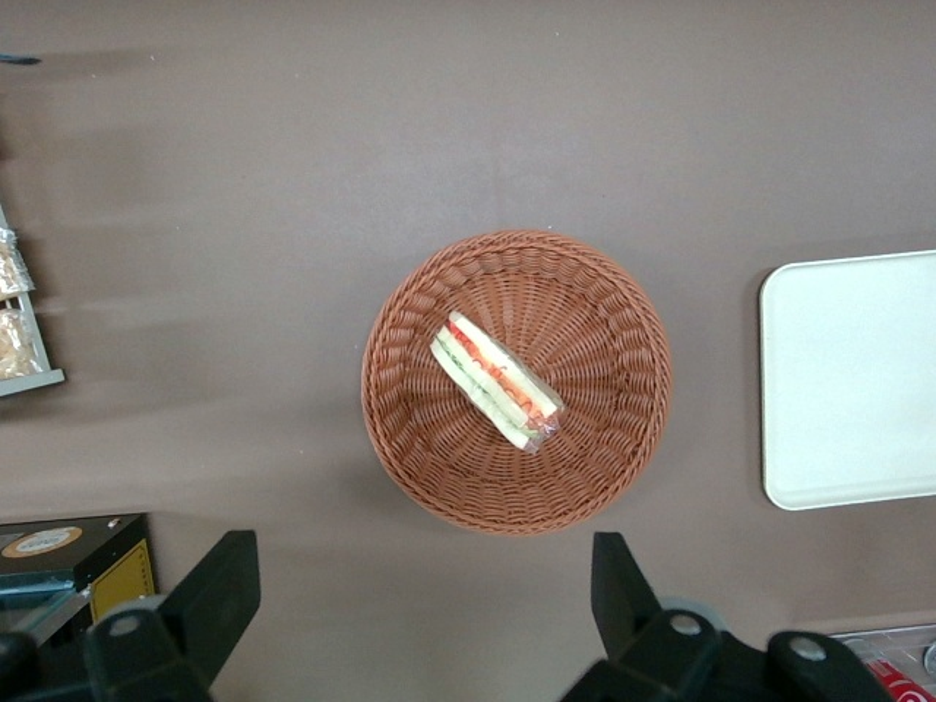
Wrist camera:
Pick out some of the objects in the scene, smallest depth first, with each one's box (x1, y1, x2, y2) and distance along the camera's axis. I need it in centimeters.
- wrapped sandwich: [430, 312, 565, 452]; 47.0 cm
- black yellow box: [0, 513, 155, 638]; 51.7 cm
- clear plastic bag: [0, 228, 34, 300]; 52.7 cm
- clear plastic bag: [0, 307, 42, 380]; 53.0 cm
- light gray rack: [0, 206, 64, 396]; 54.2 cm
- brown wicker basket: [363, 231, 671, 535]; 56.7 cm
- white tray: [760, 252, 936, 510]; 59.6 cm

